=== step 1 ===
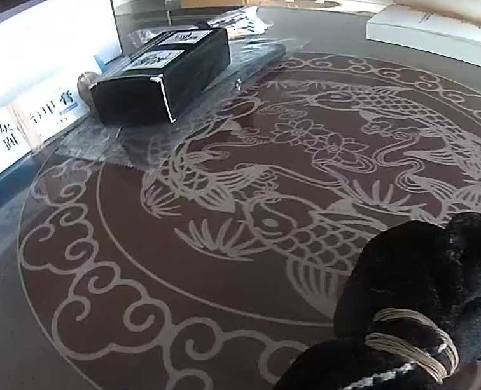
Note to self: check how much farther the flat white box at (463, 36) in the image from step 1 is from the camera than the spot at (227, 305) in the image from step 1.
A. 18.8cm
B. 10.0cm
A.
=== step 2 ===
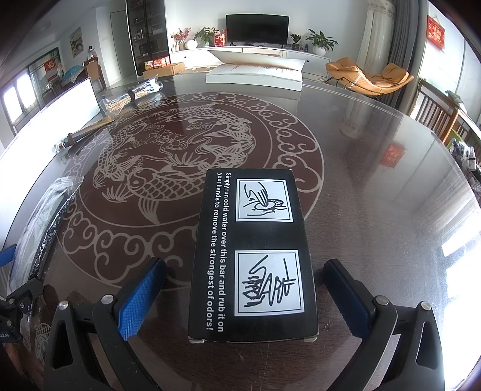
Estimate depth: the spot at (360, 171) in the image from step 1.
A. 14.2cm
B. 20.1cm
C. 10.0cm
B.
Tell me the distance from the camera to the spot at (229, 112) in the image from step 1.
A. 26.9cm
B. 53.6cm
A.
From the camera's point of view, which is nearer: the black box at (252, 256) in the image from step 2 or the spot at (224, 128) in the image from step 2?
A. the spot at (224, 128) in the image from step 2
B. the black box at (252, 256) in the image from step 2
B.
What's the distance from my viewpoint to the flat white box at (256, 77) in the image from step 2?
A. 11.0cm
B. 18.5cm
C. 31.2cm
C.
